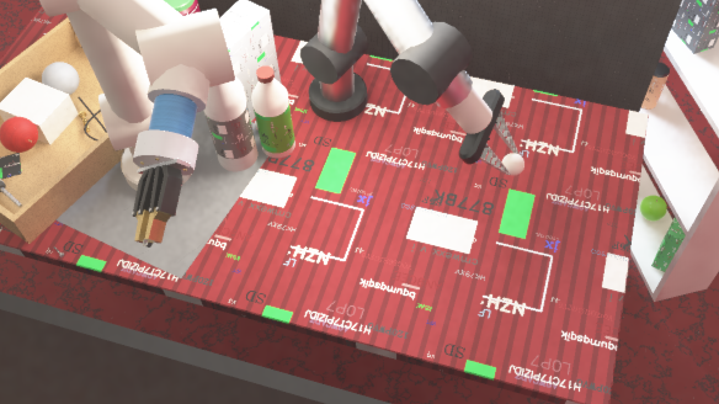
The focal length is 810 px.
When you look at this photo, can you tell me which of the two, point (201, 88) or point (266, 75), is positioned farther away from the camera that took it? point (266, 75)
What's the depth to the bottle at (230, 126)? 4.7 ft
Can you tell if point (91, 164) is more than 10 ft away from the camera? no
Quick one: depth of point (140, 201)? 3.5 ft
